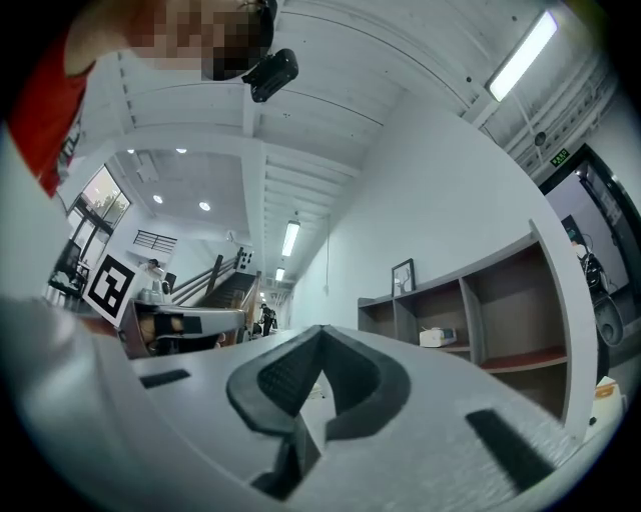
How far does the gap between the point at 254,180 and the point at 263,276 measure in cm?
363.0

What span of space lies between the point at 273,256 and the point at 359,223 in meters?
3.087

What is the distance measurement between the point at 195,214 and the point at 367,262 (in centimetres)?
405.0

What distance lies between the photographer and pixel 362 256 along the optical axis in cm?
123.9

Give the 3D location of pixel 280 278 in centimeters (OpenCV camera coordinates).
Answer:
(-120.6, 77.7, 440.1)

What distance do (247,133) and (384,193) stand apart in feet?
4.759

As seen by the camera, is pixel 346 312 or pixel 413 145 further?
pixel 346 312

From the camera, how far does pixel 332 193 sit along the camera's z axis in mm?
2094

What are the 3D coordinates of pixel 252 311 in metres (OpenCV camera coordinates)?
(-2.001, 1.730, 4.044)

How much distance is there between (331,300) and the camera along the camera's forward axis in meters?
1.697

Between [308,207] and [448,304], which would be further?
[308,207]

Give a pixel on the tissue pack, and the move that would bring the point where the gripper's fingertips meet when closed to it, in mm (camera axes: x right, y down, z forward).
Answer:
(438, 336), offset (394, 226, 282)

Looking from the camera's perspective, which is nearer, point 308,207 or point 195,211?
point 308,207

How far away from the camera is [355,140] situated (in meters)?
1.387

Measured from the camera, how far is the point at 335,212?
222.2 cm

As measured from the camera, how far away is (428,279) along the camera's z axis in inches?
23.66

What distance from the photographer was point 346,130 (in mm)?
1298

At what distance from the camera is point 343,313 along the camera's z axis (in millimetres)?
1340
